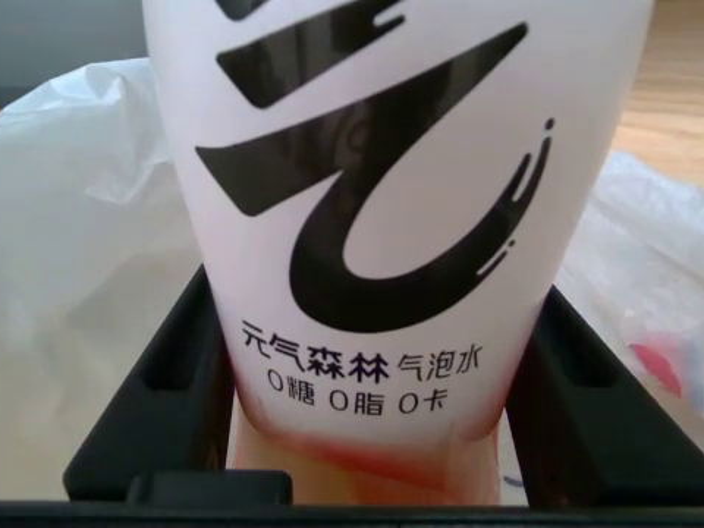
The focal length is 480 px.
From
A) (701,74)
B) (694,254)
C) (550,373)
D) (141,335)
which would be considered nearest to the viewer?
(550,373)

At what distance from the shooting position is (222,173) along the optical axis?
6.1 centimetres

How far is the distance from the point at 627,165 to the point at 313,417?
6.84 inches

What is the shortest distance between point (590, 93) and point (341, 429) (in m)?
0.062

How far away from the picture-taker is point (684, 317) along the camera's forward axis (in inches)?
7.09

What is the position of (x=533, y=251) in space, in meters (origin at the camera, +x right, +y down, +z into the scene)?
(0.025, -0.002, 0.068)

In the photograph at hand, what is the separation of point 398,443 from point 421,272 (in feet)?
0.119

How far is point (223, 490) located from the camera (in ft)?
0.197

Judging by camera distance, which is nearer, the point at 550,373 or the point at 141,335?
the point at 550,373

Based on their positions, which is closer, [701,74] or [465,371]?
[465,371]

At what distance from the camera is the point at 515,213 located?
62 millimetres

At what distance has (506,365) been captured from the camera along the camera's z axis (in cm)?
8.6

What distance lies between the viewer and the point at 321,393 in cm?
7.8

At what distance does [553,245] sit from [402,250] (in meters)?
0.024

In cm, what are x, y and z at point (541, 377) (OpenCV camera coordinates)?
(3.4, 2.0, 8.6)

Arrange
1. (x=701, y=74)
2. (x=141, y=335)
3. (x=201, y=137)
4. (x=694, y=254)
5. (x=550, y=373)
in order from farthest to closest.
(x=701, y=74)
(x=694, y=254)
(x=141, y=335)
(x=550, y=373)
(x=201, y=137)

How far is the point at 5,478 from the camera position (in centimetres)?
11.6

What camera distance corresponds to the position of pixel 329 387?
3.01 inches

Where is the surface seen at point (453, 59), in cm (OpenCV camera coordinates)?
(1.0, -2.1, 4.9)

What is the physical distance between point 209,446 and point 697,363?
179mm

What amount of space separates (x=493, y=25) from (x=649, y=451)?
0.204 ft

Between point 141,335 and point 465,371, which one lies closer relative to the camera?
point 465,371

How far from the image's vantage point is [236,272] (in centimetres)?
7.0
